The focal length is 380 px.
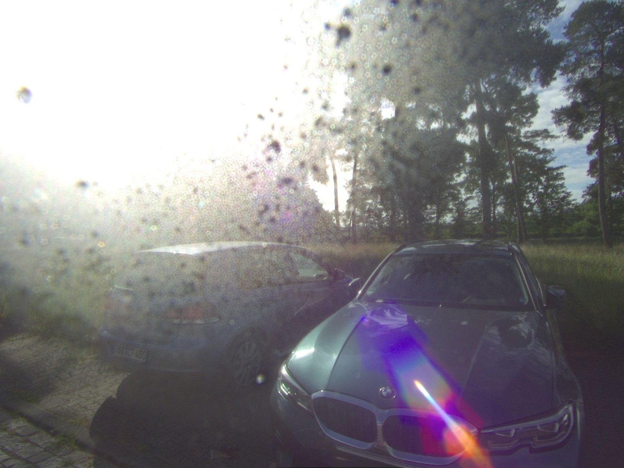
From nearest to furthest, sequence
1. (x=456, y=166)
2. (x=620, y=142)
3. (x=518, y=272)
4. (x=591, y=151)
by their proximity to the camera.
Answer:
(x=518, y=272), (x=456, y=166), (x=620, y=142), (x=591, y=151)

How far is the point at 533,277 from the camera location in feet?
10.2

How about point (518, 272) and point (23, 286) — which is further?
point (23, 286)

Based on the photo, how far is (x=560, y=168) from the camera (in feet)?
146

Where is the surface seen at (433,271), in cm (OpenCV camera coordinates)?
(135, 40, 420)

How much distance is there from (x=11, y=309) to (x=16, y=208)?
71358 mm

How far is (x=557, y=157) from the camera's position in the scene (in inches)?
1841

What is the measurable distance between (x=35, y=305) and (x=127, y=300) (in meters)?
4.38

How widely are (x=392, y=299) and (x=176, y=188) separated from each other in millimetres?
27764

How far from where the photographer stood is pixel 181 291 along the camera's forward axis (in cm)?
358

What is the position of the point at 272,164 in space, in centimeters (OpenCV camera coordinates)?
(-235, -397, 2303)

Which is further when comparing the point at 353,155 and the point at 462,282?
the point at 353,155

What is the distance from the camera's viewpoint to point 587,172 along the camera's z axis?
43.7 metres

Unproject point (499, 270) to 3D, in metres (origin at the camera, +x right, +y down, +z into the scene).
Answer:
(1.93, 0.36, 3.89)

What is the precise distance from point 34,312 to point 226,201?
1858 cm

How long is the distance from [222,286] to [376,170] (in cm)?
5119

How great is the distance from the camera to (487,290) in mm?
3908

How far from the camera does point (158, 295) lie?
11.6 feet

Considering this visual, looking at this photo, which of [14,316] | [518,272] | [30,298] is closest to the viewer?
[518,272]

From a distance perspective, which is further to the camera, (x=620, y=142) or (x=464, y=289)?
(x=620, y=142)

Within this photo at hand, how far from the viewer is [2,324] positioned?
21.8 ft

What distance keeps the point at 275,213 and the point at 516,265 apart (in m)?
23.1

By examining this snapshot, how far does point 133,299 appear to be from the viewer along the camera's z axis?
3662 mm
